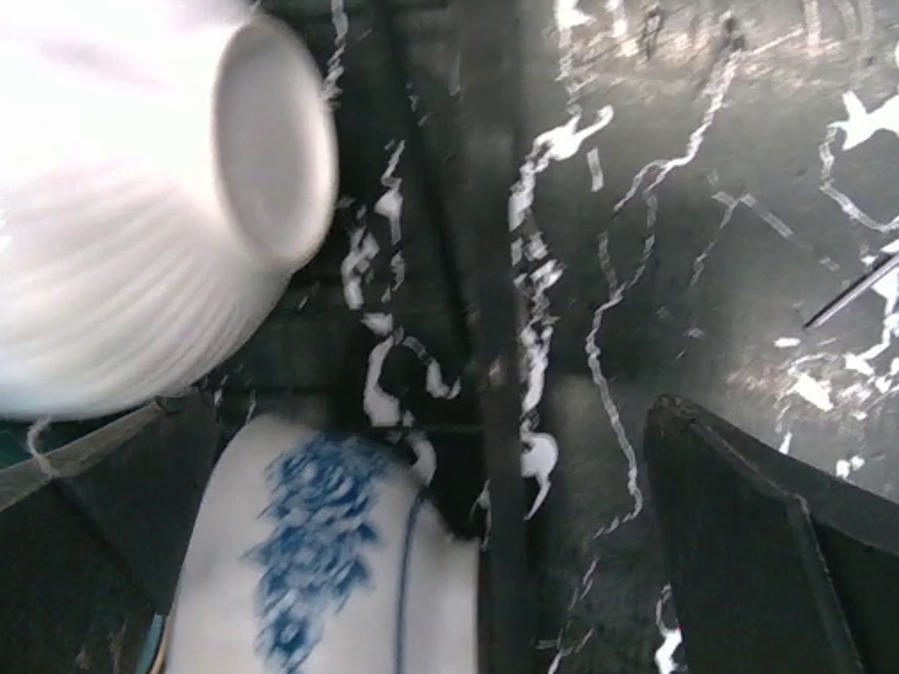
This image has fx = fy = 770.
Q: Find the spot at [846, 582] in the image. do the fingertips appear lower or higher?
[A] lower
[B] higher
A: B
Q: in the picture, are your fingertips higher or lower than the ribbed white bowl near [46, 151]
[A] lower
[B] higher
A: A
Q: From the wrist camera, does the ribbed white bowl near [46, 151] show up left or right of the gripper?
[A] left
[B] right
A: A
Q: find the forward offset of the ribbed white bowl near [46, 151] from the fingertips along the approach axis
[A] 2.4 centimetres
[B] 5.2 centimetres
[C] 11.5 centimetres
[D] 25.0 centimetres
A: A
